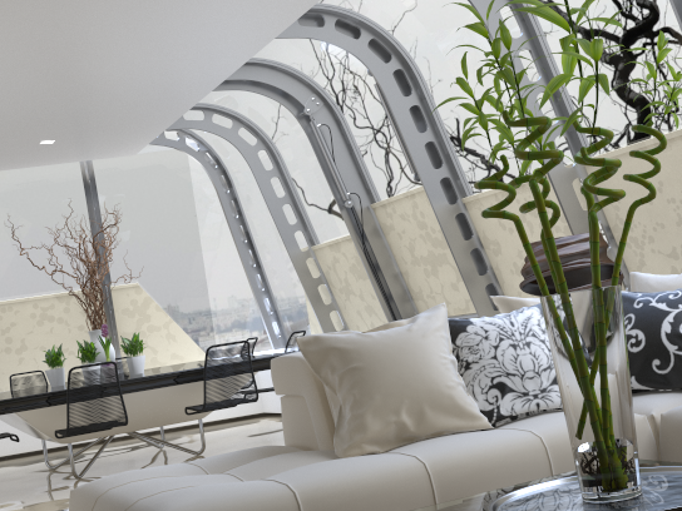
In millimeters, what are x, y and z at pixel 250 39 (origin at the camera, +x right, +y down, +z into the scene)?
(-604, -1442, 7486)

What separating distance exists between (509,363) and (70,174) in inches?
351

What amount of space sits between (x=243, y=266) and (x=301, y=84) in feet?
11.4

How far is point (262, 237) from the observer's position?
12507 mm

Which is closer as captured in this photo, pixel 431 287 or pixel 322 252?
pixel 431 287

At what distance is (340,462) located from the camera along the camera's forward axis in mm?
3698

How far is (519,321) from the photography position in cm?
432

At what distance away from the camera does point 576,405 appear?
2.69 meters

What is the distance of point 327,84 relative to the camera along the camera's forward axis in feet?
31.3

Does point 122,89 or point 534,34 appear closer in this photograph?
point 534,34

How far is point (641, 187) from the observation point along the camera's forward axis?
6682 millimetres

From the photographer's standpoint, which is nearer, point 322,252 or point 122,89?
point 122,89

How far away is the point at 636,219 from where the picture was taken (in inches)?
269

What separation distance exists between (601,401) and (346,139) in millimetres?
7290

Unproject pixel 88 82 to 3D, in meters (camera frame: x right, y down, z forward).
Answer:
(-1.79, -1.23, 8.01)

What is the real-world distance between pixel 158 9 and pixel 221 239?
640cm

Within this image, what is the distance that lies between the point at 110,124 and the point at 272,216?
2.16 meters

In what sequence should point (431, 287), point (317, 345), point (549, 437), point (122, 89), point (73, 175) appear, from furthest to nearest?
point (73, 175) → point (431, 287) → point (122, 89) → point (317, 345) → point (549, 437)

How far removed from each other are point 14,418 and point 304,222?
3.61m

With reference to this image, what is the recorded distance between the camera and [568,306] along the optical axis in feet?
8.76

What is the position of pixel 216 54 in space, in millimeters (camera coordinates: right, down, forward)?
(-858, -1388, 7752)

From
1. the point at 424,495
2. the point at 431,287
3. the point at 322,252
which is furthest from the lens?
the point at 322,252

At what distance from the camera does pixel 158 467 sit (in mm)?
4368
